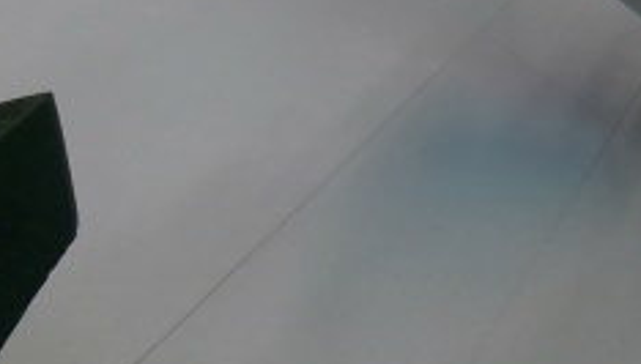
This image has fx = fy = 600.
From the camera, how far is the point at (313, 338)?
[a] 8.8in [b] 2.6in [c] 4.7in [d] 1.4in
a

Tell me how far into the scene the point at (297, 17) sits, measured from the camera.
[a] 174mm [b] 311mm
b

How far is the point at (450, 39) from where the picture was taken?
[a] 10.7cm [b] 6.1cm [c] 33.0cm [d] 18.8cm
c

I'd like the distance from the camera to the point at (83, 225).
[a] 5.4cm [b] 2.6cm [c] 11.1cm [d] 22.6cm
d

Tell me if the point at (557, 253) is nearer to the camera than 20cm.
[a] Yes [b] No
b

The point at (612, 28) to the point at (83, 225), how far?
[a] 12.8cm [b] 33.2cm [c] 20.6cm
b

